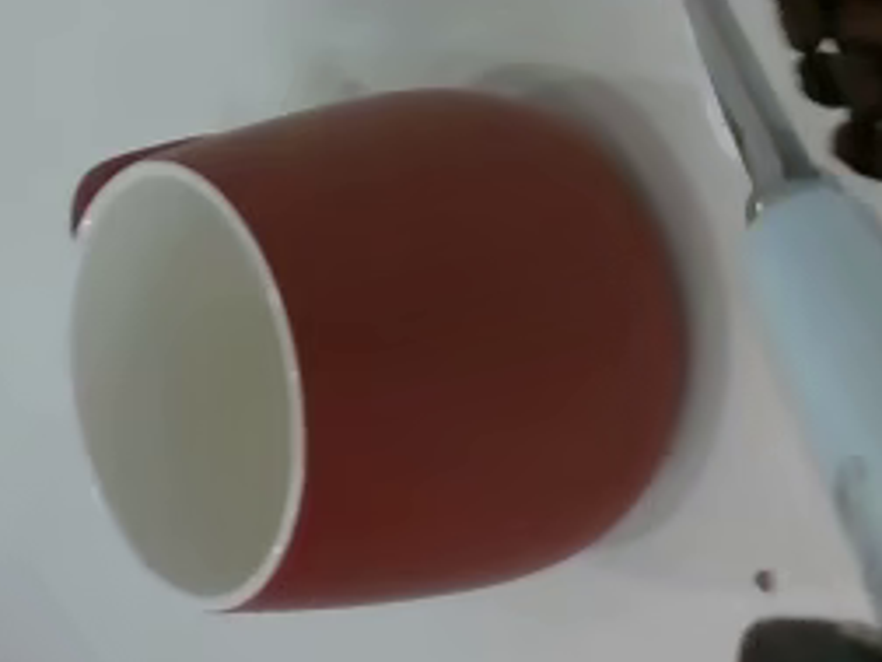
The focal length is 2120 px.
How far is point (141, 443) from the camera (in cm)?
39.9
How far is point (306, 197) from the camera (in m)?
0.353
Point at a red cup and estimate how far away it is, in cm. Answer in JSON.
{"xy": [376, 331], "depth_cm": 34.3}
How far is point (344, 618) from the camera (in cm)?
48.5
